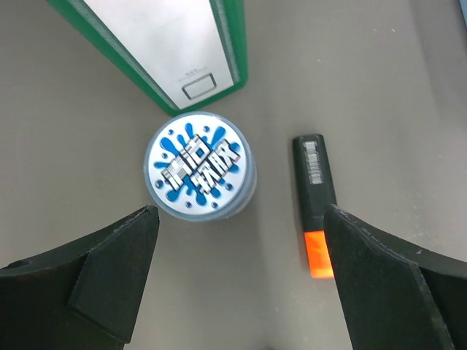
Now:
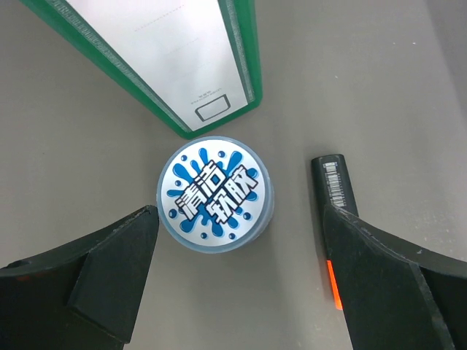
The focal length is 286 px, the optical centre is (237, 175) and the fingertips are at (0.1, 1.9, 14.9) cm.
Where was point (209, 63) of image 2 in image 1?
[195, 41]
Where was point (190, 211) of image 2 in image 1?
[175, 182]
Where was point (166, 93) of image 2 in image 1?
[154, 70]
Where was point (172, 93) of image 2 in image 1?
[159, 70]
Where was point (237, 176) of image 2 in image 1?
[220, 150]
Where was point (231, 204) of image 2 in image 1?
[214, 176]
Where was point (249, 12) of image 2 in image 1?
out of view
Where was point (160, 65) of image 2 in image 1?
[148, 41]
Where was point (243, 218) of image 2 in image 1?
[225, 189]
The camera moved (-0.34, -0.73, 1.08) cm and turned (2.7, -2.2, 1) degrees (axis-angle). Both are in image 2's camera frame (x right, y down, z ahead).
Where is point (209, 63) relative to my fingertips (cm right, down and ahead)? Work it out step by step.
Same point in image 1: (195, 41)
Lens distortion: small
Corrected for the turn = (195, 41) rotated by (-2.7, 2.2, -1) degrees = (205, 58)
Disparity in y = 58 − 63 = -5 px, too small to triangulate
Estimated depth ≈ 15.1 cm
Right of the camera = (x − centre x) × depth / focal length = (209 − 237) × 15.1 / 286 = -1.5 cm
Down from the camera = (y − centre y) × depth / focal length = (63 − 175) × 15.1 / 286 = -5.9 cm
From the fingertips = (right, down, depth) − fingertips = (-1.5, -5.9, 15.1) − (0.1, 1.9, 14.9) = (-1.6, -7.8, 0.2) cm
Between the fingers? no
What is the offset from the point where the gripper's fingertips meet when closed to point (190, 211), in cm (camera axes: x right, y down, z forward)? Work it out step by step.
Same point in image 1: (175, 182)
Lens distortion: small
Corrected for the turn = (175, 182) rotated by (-2.7, 2.2, -1) degrees = (187, 196)
Disparity in y = 196 − 211 = -15 px
Pixels from centre = 196 − 175 = 21 px
Depth = (focal length × move down − pixels from centre × move ahead) / disparity = (286 × (-0.73) − 21 × 1.08) / (-15) = (-208.78 − 22.68) / (-15) = -231.46 / (-15) = 15.4 cm
Right of the camera = (x − centre x) × depth / focal length = (190 − 237) × 15.4 / 286 = -2.5 cm
Down from the camera = (y − centre y) × depth / focal length = (211 − 175) × 15.4 / 286 = 1.9 cm
From the fingertips = (right, down, depth) − fingertips = (-2.5, 1.9, 15.4) − (0.1, 1.9, 14.9) = (-2.6, 0.0, 0.5) cm
Between the fingers? maybe
